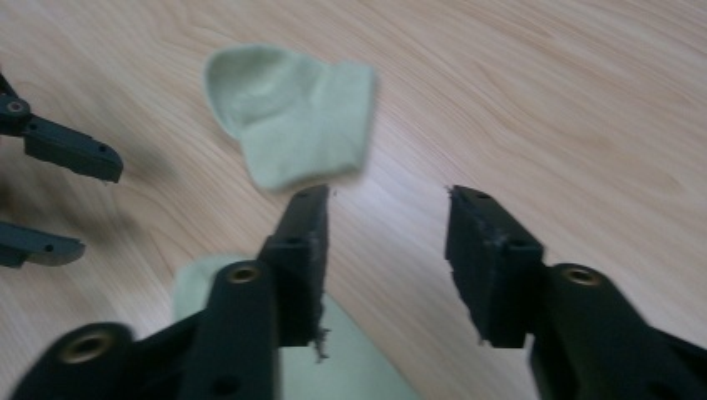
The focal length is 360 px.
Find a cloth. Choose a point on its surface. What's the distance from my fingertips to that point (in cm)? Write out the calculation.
Where the fingertips would meet: at (381, 220), depth ≈ 11.2 cm
Cloth: at (290, 102), depth ≈ 22.2 cm
Forward = object depth - fingertip depth = 22.2 - 11.2 = 11.0 cm
Right of the fingertips ≈ -4.7 cm
Down from the fingertips ≈ -6.6 cm
Straight-line distance = √(forward² + right² + down²) = √(11.0² + (-4.7)² + (-6.6)²) = 13.7 cm
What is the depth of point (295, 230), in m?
0.078
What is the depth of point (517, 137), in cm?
22.6
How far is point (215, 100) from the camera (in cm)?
22.0
